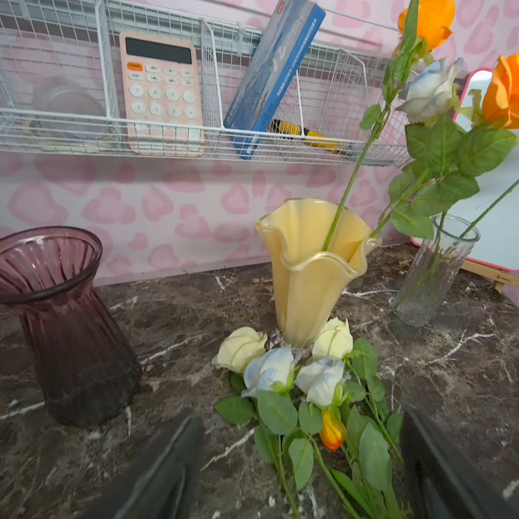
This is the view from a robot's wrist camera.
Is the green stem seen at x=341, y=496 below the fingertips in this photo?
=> Yes.
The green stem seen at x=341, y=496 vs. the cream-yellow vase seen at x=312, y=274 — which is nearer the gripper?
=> Of the green stem seen at x=341, y=496 and the cream-yellow vase seen at x=312, y=274, the fingers are closer to the cream-yellow vase.
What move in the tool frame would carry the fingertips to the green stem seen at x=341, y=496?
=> In the gripper frame, the offset from the fingertips to the green stem seen at x=341, y=496 is 1.9 in right, 11.8 in down and 4.9 in forward.
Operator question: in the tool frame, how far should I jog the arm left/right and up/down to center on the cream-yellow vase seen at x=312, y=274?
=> The in-plane displacement from the gripper axis to the cream-yellow vase seen at x=312, y=274 amounts to 0.5 in right and 2.7 in down.
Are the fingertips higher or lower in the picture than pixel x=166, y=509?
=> The fingertips are higher in the picture.
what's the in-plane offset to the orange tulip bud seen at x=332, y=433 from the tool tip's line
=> The horizontal and vertical correction to target the orange tulip bud seen at x=332, y=433 is 1.6 in right and 10.4 in down.
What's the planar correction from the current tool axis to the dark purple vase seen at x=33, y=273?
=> To center the dark purple vase seen at x=33, y=273 on the tool axis, the gripper moves 10.4 in left and 2.0 in down.
